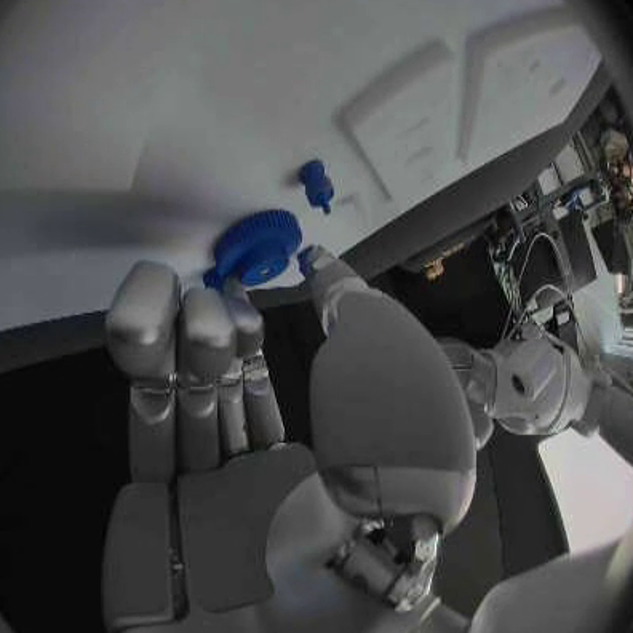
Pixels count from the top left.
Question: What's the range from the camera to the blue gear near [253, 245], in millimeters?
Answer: Approx. 121 millimeters

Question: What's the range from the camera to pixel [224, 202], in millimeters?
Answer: Approx. 92 millimeters

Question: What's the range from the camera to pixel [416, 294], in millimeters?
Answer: Approx. 2695 millimeters

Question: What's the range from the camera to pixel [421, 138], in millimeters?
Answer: Approx. 97 millimeters

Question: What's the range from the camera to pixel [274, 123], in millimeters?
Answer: Approx. 66 millimeters

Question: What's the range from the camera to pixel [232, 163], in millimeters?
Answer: Approx. 74 millimeters

